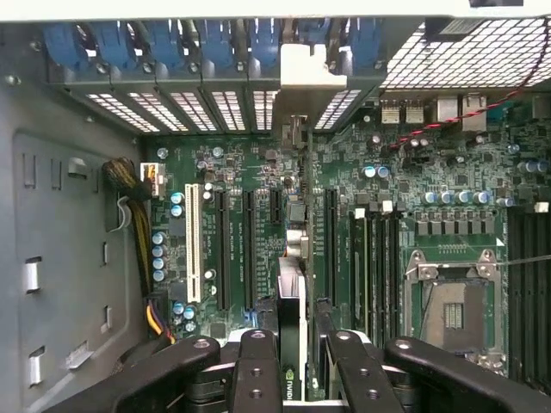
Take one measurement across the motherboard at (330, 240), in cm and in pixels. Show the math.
Physical size ≈ 27.2 cm
Endpoints: (153, 240), (508, 240)
Size in pixels = 508 - 153 = 355 px
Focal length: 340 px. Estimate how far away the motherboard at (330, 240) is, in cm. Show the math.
Distance = focal length * physical size / size in pixels = 340 * 27.2 / 355 = 26.1 cm
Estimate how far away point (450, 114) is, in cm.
23.2
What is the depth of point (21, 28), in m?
0.132
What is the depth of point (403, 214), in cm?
24.6
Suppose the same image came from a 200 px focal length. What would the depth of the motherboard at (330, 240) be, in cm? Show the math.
Distance = focal length * physical size / size in pixels = 200 * 27.2 / 355 = 15.3 cm
